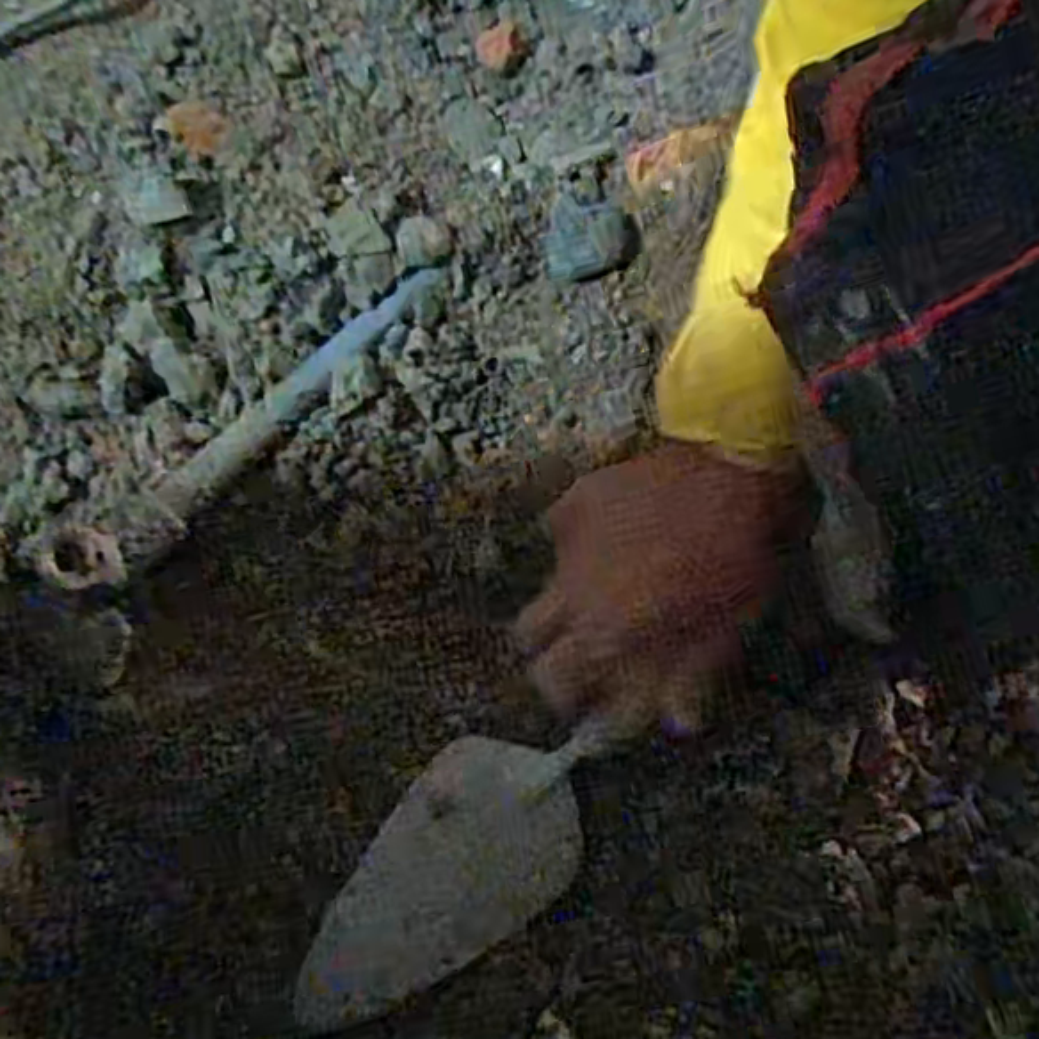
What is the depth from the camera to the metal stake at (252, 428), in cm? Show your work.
Opposite edges: (33, 562), (444, 273)
Real size across the view ≈ 24.9 cm
Size in pixels = sqrt((444 - 33)^2 + (562 - 273)^2) = 502 px
Focal length ≈ 1020 px
Distance from the camera = focal length * real size / size in pixels = 1020 * 24.9 / 502 = 50.6 cm
